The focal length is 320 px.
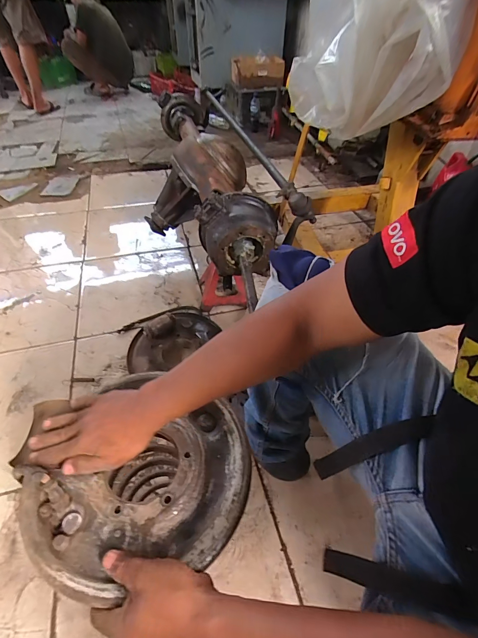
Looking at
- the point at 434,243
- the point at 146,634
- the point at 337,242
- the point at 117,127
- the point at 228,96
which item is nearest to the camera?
the point at 434,243

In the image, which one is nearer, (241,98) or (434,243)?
(434,243)

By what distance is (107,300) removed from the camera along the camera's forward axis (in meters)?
1.087

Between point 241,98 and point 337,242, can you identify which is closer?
point 337,242

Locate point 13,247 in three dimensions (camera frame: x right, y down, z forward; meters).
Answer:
(-0.872, -0.277, 1.242)

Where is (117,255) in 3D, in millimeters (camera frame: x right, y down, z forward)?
(-474, -248, 1256)

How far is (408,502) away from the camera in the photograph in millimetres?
355

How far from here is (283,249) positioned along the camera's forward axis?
0.469m

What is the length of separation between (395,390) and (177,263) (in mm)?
985

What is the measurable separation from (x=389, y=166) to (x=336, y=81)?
30.5 centimetres

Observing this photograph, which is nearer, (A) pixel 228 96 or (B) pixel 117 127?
(A) pixel 228 96

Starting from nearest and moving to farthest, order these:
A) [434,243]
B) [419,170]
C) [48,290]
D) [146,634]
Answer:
1. [434,243]
2. [146,634]
3. [419,170]
4. [48,290]

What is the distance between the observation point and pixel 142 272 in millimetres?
1168

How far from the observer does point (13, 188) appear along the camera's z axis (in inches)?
61.59

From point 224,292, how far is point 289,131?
151.1 cm

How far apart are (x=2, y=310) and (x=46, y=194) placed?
2.593 feet

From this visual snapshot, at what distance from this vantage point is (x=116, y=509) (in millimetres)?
379

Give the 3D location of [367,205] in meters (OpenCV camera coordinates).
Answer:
(0.524, -0.463, 1.311)

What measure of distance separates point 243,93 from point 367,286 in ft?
7.615

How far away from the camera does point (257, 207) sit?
760 millimetres

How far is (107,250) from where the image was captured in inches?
51.23

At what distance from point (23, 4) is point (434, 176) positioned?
2.343 meters

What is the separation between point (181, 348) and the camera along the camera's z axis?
942 millimetres
